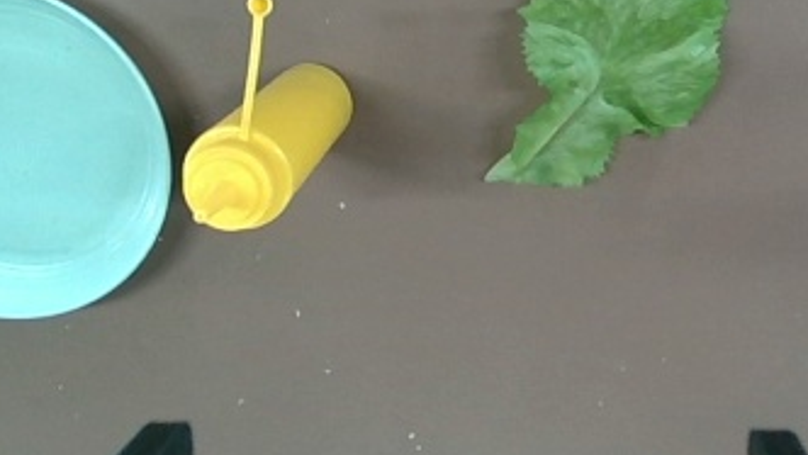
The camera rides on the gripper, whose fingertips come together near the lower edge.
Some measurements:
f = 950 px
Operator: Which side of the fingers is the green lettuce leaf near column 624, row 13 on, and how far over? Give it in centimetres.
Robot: right 6.0 centimetres
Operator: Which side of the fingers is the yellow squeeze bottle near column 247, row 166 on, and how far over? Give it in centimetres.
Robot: left 11.0 centimetres
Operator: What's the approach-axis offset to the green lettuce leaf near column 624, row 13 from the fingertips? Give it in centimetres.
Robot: about 36.6 centimetres
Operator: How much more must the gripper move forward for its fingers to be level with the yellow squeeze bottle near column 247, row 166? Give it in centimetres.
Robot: about 23.4 centimetres
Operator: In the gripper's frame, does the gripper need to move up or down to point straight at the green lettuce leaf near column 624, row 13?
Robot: up
